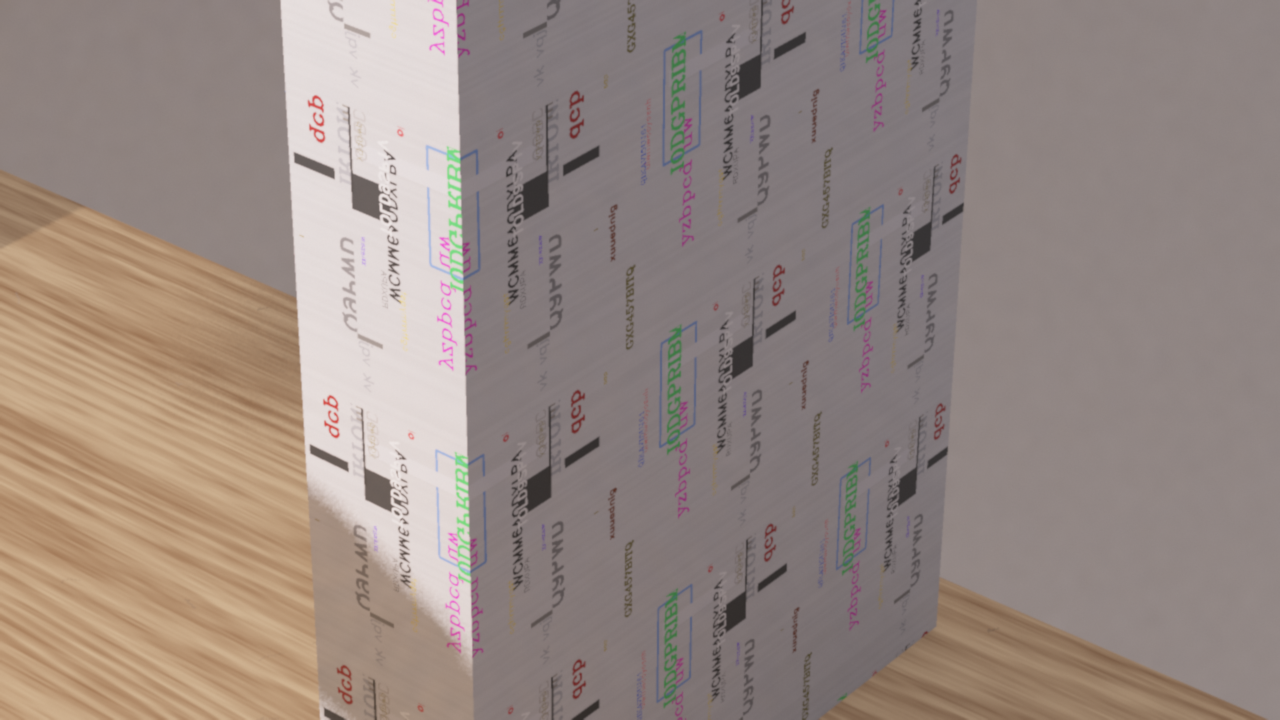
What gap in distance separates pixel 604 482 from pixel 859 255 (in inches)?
4.25

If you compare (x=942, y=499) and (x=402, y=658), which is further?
(x=942, y=499)

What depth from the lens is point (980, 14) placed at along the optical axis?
291.1 centimetres

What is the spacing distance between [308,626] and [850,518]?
0.175 m

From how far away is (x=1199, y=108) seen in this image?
275.5 centimetres

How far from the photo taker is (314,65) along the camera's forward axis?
2.437 ft

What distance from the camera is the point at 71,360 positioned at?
1.116m

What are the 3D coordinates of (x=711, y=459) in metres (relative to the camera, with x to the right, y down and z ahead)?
(0.019, 0.026, 0.850)

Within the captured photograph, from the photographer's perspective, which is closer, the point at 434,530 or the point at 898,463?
the point at 434,530

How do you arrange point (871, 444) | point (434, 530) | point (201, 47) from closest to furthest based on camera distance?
point (434, 530), point (871, 444), point (201, 47)

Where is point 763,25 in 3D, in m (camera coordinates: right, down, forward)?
(0.030, -0.082, 0.801)

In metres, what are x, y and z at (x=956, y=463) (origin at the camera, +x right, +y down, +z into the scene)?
(0.220, 0.072, 2.281)

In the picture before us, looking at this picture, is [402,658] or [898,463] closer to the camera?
[402,658]

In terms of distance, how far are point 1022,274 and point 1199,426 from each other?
0.241 meters

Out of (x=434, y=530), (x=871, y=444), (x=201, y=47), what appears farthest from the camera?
(x=201, y=47)

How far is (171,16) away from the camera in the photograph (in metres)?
2.897

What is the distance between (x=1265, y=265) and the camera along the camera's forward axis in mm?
2525

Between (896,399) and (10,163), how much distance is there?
1.841 metres

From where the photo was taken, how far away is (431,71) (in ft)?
2.356

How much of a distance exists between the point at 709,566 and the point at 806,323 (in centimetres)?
6.9

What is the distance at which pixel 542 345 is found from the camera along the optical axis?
0.773 metres

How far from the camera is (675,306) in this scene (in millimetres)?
812

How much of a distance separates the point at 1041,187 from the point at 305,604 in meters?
1.705
